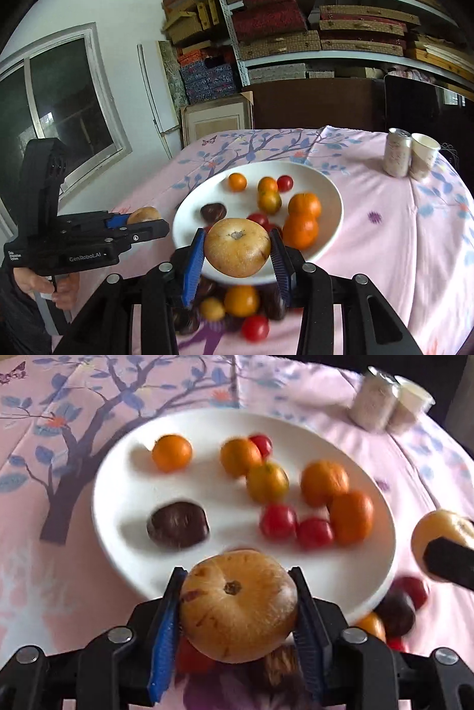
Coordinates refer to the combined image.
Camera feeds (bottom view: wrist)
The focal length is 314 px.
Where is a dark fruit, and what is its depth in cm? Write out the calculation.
Pixel: (177, 523)
Edges: (149, 535), (205, 517)
Size in the image = sqrt((205 - 149)**2 + (535 - 517)**2) = 59 px
Actual size ~ 4.4 cm
Distance from the camera = focal length * actual size / size in the image = 314 * 4.4 / 59 = 23.4 cm
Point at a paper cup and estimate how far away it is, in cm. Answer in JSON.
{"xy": [411, 401], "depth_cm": 42.7}
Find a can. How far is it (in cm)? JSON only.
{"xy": [375, 399], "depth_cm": 42.4}
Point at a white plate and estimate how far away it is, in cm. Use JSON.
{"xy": [118, 491], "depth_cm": 23.9}
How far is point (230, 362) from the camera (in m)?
0.512
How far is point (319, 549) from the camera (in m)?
0.243
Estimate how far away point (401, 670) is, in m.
0.067
